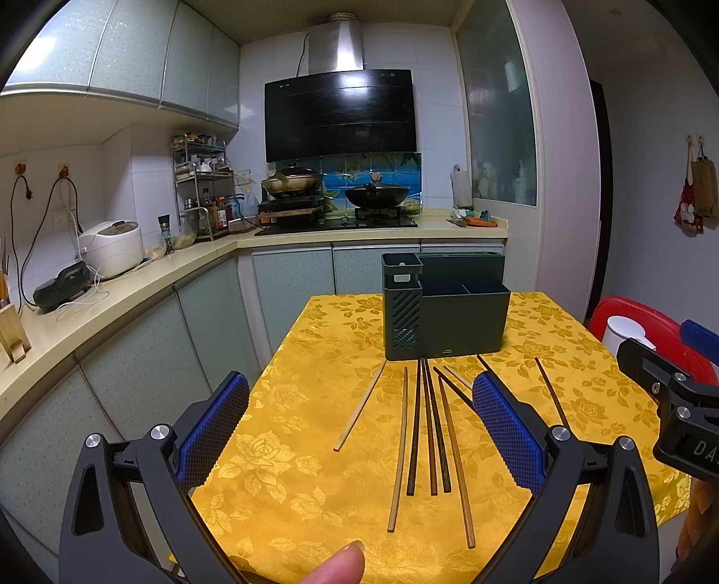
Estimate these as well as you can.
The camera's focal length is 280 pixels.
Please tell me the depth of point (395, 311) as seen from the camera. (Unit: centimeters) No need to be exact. about 42 centimeters
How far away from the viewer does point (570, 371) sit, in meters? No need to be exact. about 0.36 meters
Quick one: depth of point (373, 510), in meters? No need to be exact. about 0.21 meters
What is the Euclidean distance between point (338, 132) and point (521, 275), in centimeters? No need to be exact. about 116 centimeters
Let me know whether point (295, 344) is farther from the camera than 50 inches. no
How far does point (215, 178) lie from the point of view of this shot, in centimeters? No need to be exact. about 132 centimeters
